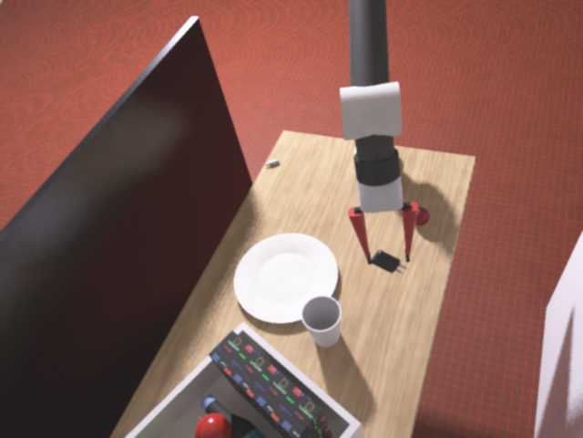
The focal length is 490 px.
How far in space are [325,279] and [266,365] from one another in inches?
12.45

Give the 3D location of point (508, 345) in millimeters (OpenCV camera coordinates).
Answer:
(707, 410, 1600)

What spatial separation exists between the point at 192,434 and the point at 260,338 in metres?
0.218

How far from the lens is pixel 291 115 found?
2530mm

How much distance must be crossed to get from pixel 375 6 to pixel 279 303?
0.621 meters

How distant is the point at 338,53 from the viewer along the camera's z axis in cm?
281.4

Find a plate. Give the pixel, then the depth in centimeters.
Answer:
(284, 276), 112.0 centimeters

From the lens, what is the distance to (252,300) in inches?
42.74

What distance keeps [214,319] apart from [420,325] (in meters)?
0.440

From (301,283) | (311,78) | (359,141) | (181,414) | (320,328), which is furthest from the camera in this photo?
(311,78)

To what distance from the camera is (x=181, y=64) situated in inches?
48.58

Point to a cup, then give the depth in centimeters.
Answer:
[322,318], 102.0 centimeters

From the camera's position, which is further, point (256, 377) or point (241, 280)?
point (241, 280)

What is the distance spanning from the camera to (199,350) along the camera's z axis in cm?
104.2

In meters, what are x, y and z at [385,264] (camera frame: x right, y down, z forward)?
(0.172, 0.082, 0.897)

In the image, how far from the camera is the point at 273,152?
1396 mm

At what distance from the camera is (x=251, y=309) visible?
1.068 metres

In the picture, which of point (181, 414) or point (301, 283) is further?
point (301, 283)

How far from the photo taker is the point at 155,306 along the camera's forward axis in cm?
132.7

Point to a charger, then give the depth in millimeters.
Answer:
(387, 262), 895 millimeters
